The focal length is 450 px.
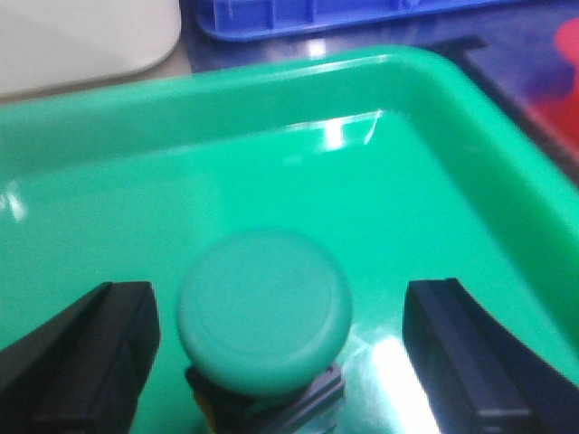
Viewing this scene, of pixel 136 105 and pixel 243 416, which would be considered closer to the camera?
pixel 243 416

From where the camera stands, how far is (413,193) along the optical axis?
8.52 inches

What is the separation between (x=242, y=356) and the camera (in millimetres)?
89

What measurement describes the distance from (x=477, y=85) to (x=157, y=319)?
253 mm

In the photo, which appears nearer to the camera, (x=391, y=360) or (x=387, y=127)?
(x=391, y=360)

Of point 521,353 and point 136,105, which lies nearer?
point 521,353

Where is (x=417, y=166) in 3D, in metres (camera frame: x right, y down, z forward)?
(0.071, -0.016, 0.229)

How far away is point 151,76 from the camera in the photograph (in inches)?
11.73

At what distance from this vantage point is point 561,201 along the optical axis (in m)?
0.173

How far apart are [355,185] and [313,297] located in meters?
0.133

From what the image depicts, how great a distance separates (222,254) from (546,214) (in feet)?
0.443

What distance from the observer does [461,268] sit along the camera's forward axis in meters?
0.187

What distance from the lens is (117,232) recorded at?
0.677ft

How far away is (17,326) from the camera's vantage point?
176mm

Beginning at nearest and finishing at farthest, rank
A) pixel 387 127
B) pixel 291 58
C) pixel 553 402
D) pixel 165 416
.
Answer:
1. pixel 553 402
2. pixel 165 416
3. pixel 387 127
4. pixel 291 58

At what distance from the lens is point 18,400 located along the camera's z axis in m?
0.068

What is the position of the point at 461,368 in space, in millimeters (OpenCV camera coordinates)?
(31, 28, 75)

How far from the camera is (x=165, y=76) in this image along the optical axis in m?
0.298

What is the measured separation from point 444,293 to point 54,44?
0.260m

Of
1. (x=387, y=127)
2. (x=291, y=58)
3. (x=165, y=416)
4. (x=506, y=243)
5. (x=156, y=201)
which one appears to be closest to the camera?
(x=165, y=416)

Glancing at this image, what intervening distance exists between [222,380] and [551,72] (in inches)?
11.80

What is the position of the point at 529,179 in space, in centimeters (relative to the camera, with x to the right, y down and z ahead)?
(10.1, -0.8, 18.2)

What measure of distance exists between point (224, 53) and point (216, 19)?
0.075 ft
